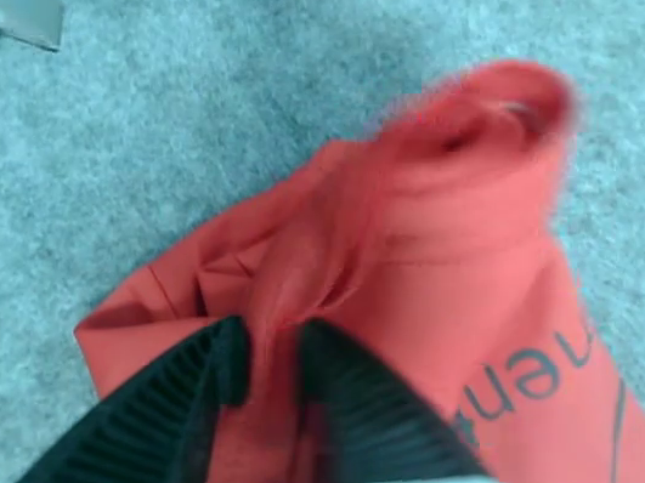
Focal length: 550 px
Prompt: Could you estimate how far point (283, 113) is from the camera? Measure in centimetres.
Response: 23.0 cm

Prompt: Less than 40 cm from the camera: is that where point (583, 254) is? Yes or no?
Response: yes

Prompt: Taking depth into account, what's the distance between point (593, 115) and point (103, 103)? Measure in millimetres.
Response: 210 mm

